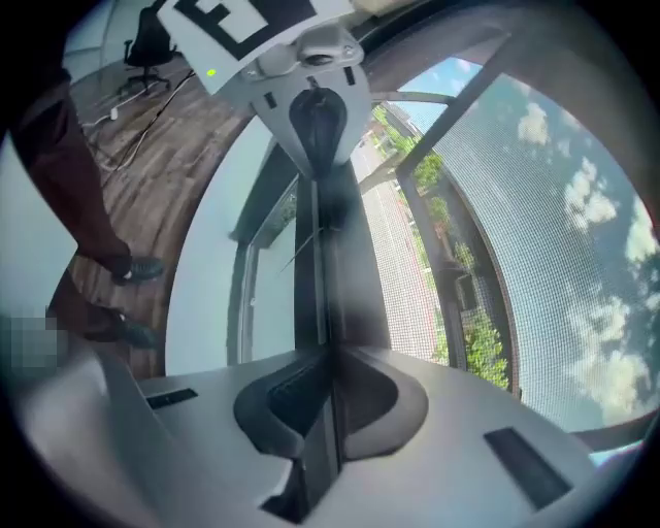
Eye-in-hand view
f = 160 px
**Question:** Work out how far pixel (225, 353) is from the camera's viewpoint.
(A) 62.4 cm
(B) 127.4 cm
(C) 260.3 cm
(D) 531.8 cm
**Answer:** A

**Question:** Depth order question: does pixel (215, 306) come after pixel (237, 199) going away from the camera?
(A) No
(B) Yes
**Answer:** A

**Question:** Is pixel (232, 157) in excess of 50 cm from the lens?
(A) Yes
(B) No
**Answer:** A

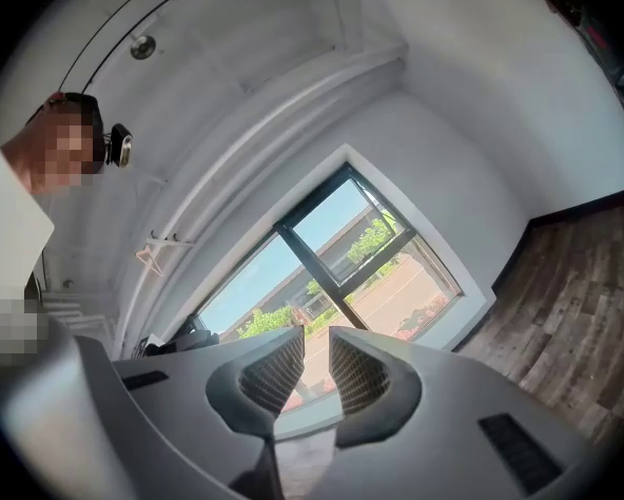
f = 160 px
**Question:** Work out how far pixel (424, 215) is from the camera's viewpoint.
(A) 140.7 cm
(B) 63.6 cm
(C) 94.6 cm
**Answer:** C

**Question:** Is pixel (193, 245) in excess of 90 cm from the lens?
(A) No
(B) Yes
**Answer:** B

